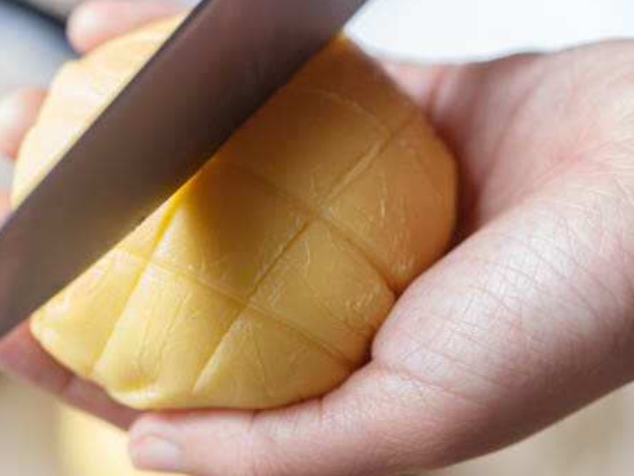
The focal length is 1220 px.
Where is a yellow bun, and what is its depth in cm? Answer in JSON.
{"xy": [252, 237], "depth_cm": 21.1}
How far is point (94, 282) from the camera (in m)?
0.215
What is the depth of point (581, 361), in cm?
20.4
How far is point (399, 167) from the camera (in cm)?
22.3
